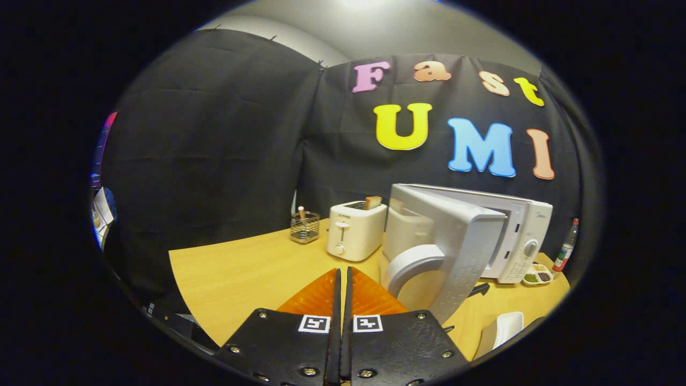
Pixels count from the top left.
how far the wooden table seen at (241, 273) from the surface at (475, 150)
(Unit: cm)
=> 100.6
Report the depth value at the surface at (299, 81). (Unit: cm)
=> 86.1
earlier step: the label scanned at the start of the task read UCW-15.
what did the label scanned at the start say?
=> it said UCW-15
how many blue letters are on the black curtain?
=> just one
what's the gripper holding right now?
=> the gripper isn't holding anything.
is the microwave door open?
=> yes, the microwave door is open.
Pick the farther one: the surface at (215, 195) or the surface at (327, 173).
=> surface at (327, 173)
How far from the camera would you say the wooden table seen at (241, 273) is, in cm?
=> 33.2
